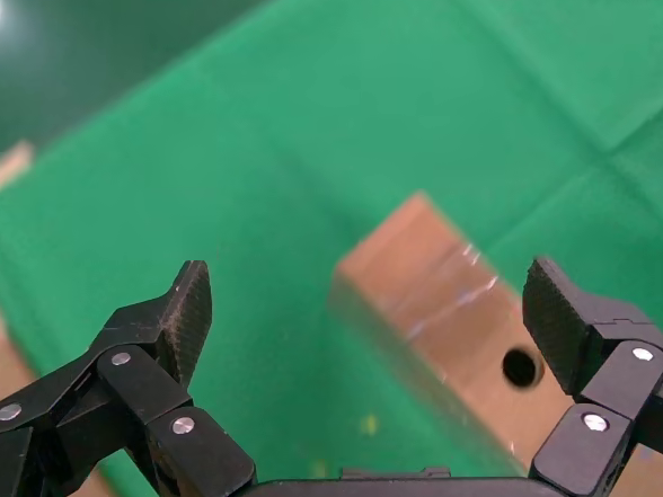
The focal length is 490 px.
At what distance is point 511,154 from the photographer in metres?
0.468

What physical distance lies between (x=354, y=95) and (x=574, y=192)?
23.1cm

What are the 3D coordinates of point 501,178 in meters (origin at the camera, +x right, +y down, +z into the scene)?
(0.161, -0.066, 0.465)

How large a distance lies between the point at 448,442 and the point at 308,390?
0.445 ft

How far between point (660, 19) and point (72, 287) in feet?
2.056

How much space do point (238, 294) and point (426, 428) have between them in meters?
0.208

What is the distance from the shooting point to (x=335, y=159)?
454 mm

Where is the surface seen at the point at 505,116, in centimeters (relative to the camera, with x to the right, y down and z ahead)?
(16.8, -12.7, 47.1)

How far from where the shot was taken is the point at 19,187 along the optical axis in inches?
16.90

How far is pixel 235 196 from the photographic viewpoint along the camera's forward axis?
443 millimetres

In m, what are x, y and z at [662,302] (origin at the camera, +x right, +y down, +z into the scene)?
(0.318, 0.052, 0.466)

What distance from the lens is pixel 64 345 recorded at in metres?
0.421

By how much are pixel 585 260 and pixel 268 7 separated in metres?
0.385

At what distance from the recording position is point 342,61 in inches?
18.16

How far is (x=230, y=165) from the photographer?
0.445 m

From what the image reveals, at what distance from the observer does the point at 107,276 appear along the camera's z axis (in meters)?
0.429

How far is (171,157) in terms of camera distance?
0.442 metres

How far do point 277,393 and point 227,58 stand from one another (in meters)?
0.310
